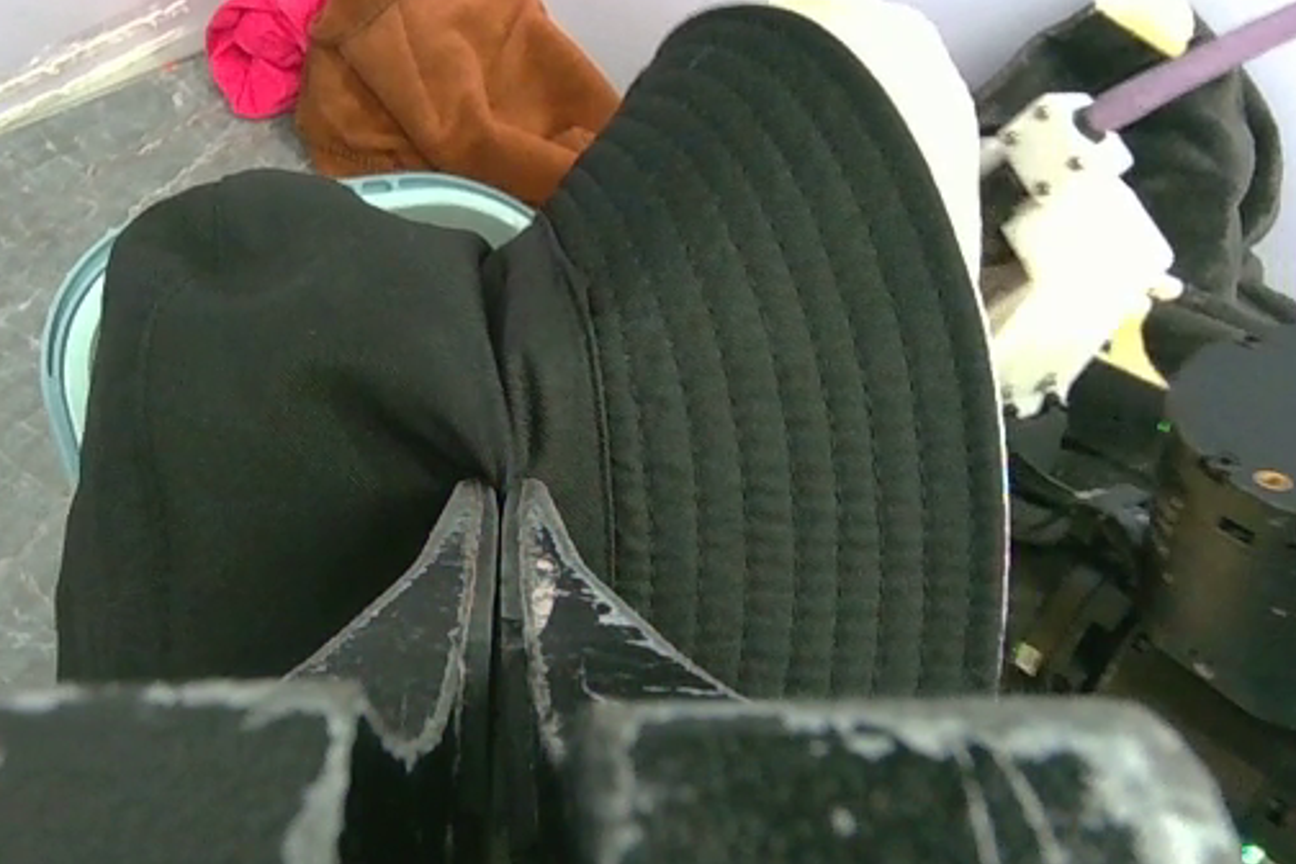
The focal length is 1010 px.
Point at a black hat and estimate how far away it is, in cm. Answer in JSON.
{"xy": [726, 343], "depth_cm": 16.0}
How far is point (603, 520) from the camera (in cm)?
15.3
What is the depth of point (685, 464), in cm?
15.6
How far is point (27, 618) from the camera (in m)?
0.42
